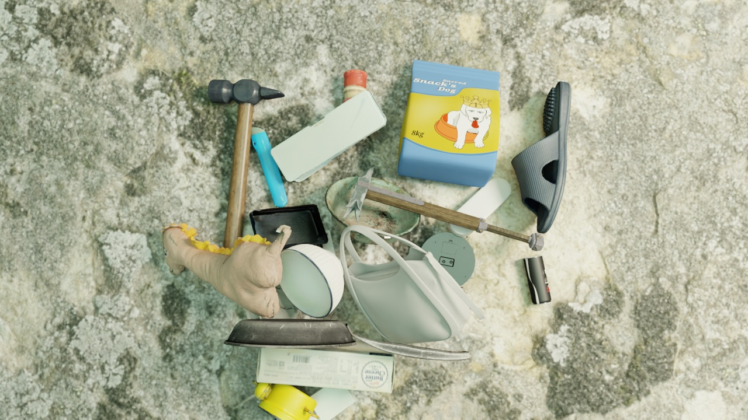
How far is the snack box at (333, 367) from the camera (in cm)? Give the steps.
Opposite edges: (258, 359), (394, 369)
Real size across the view: about 21.8 cm
Apparent size = sqrt((394 - 258)^2 + (369 - 359)^2) = 136 px
Focal length: about 540 px
Depth = focal length * real size / apparent size = 540 * 21.8 / 136 = 86.6 cm
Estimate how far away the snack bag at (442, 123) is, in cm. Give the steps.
Opposite edges: (460, 66), (442, 182)
Real size across the view: about 19.7 cm
Apparent size = sqrt((460 - 442)^2 + (182 - 66)^2) = 117 px
Depth = focal length * real size / apparent size = 540 * 19.7 / 117 = 90.9 cm
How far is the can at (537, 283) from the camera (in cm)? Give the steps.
Opposite edges: (532, 257), (542, 303)
Real size across the view: about 8.0 cm
Apparent size = sqrt((542 - 532)^2 + (303 - 257)^2) = 47 px
Depth = focal length * real size / apparent size = 540 * 8.0 / 47 = 91.9 cm
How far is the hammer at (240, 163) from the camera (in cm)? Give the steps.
Opposite edges: (229, 80), (229, 247)
Real size across the view: about 28.4 cm
Apparent size = 247 - 80 = 167 px
Depth = focal length * real size / apparent size = 540 * 28.4 / 167 = 91.8 cm
